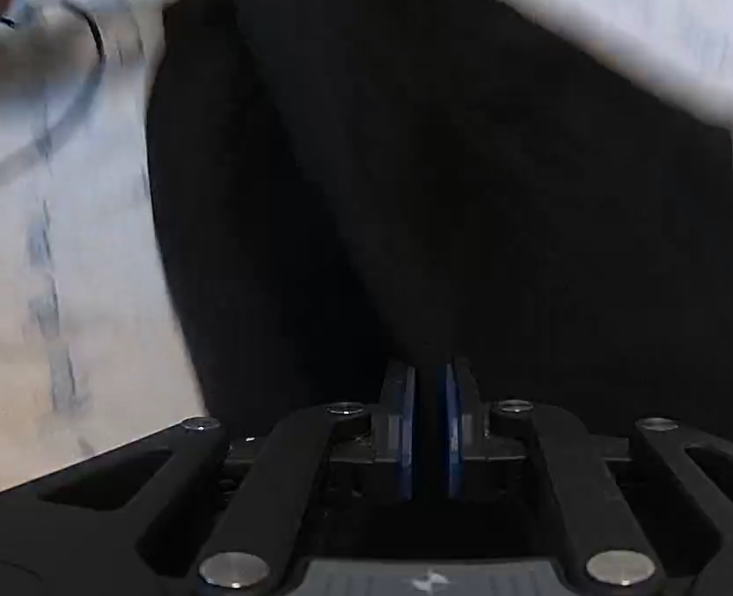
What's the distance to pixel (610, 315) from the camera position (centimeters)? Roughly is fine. 19 centimeters
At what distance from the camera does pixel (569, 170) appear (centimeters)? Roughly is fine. 23 centimeters
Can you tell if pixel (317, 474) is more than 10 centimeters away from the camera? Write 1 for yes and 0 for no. 0
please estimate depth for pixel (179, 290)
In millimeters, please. 248 millimeters
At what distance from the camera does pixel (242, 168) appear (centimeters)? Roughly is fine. 28 centimeters
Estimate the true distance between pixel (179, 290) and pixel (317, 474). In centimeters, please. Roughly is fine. 18 centimeters
